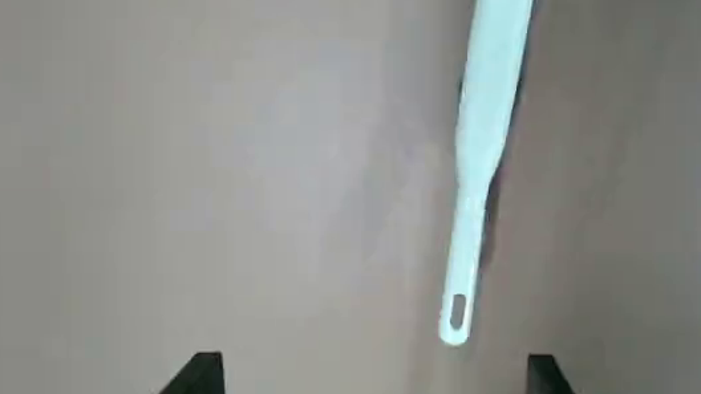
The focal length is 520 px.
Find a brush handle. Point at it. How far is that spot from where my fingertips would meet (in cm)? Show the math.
Where the fingertips would meet: at (378, 362), depth: about 15.6 cm
Brush handle: at (466, 238), depth: about 40.9 cm
Ahead = object depth - fingertip depth = 40.9 - 15.6 = 25.3 cm
Right of the fingertips: about 5.6 cm
Down from the fingertips: about -1.7 cm
Distance = sqrt(ahead^2 + right^2 + down^2) = sqrt(25.3^2 + 5.6^2 + (-1.7)^2) = 26.0 cm
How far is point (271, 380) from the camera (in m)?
0.534
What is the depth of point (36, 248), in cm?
50.3
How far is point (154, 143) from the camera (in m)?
0.461
